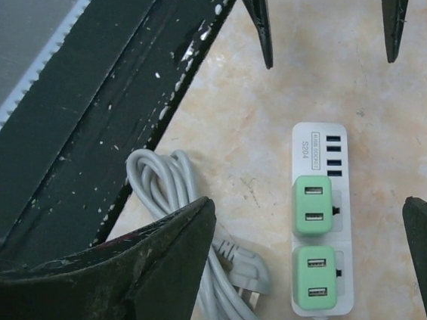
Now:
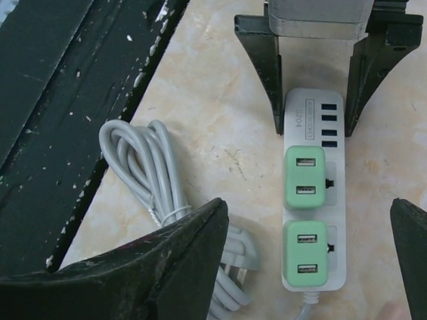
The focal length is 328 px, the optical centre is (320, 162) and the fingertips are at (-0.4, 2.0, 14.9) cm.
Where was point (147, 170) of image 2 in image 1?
[169, 196]
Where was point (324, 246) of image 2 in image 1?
[333, 270]
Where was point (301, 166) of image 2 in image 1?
[309, 194]
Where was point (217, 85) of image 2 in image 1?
[235, 118]
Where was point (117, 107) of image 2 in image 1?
[143, 137]
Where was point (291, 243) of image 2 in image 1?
[301, 268]
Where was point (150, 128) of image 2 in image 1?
[173, 157]
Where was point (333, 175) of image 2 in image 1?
[339, 202]
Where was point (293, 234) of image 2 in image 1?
[303, 258]
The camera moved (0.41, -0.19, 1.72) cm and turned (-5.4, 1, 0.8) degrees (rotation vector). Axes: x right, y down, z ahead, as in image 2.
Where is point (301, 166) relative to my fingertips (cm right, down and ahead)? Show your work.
Match in image 1: (309, 194)
Lens distortion: small
Corrected for the turn = (309, 194) rotated by (5.4, -1, -0.8) degrees = (304, 163)
Parallax in x = 304 - 301 = 3 px, too small to triangulate
Depth: about 20.9 cm
Right of the camera = (x - centre x) * depth / focal length = (301 - 320) * 20.9 / 328 = -1.2 cm
Down from the camera = (y - centre y) * depth / focal length = (166 - 162) * 20.9 / 328 = 0.3 cm
From the fingertips = (right, down, depth) - fingertips = (-1.2, 0.3, 20.9) - (-0.4, 2.0, 14.9) = (-0.8, -1.7, 6.0) cm
If I closed now, would that point be between the fingertips? no
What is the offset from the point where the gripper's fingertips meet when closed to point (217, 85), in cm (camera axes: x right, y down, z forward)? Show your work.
Match in image 1: (235, 118)
Lens distortion: small
Corrected for the turn = (235, 118) rotated by (5.4, -1, -0.8) degrees = (226, 87)
Parallax in x = 226 - 217 = 9 px, too small to triangulate
Depth: about 28.9 cm
Right of the camera = (x - centre x) * depth / focal length = (217 - 320) * 28.9 / 328 = -9.1 cm
Down from the camera = (y - centre y) * depth / focal length = (85 - 162) * 28.9 / 328 = -6.8 cm
From the fingertips = (right, down, depth) - fingertips = (-9.1, -6.8, 28.9) - (-0.4, 2.0, 14.9) = (-8.7, -8.8, 14.0) cm
If I closed now, would that point be between the fingertips? no
